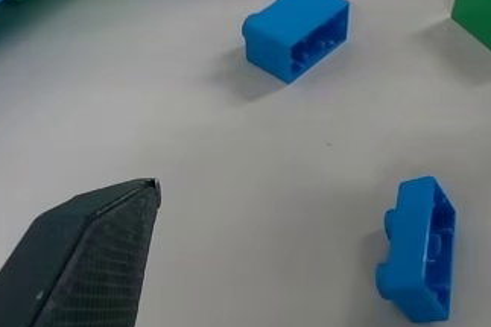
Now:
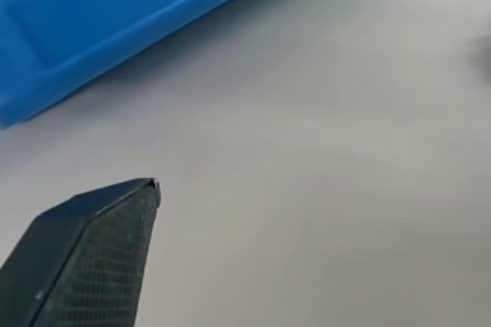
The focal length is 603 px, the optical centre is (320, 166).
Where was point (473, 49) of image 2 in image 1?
[224, 64]
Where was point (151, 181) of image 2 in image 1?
on the gripper
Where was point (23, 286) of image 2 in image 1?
on the gripper
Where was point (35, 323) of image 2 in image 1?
on the gripper
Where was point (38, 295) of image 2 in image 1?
on the gripper
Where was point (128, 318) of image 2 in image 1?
on the gripper
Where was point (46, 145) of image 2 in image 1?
out of view
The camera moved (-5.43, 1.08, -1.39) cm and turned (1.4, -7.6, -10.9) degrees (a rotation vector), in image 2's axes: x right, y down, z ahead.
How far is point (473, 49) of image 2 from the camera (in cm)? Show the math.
In image 1: (224, 64)
Lens distortion: small
Without the rotation = (224, 64) rotated by (-1.4, 7.6, 10.9) degrees = (324, 71)
Shift in x = 324 − 473 = -149 px
Pixels from centre = 324 − 320 = 4 px
Depth = (focal length × move right − pixels from centre × move ahead) ÷ shift = (603 × (-5.43) − 4 × (-1.39)) ÷ (-149) = (-3274.29 − (-5.56)) ÷ (-149) = -3268.73 ÷ (-149) = 21.9 cm
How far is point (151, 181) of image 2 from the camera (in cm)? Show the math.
In image 1: it moves with the camera, so can't triangulate
Depth ≈ 9.9 cm
